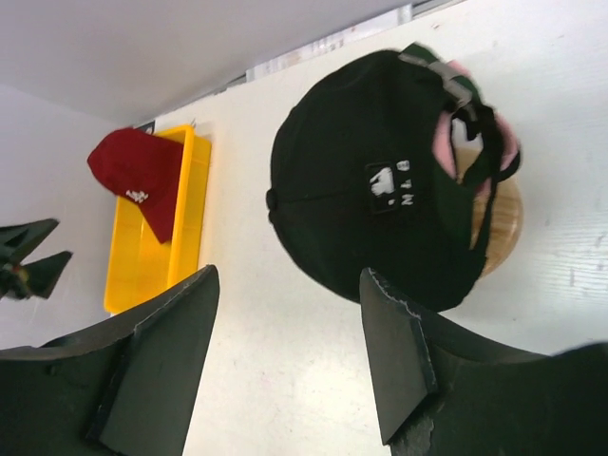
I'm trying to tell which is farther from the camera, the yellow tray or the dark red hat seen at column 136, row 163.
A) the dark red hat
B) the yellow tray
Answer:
B
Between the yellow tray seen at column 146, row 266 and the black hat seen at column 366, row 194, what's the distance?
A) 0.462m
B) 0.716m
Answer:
B
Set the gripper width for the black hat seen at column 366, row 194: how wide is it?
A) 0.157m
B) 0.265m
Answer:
A
